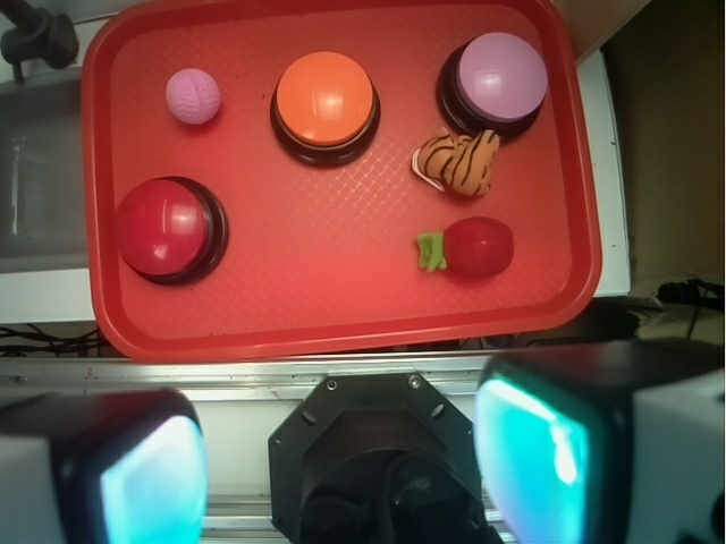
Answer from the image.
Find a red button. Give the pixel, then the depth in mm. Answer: (166,227), 266 millimetres
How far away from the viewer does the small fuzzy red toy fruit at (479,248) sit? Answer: roughly 267 millimetres
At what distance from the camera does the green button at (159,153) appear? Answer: not in frame
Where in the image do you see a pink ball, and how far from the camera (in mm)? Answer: (194,95), 272 millimetres
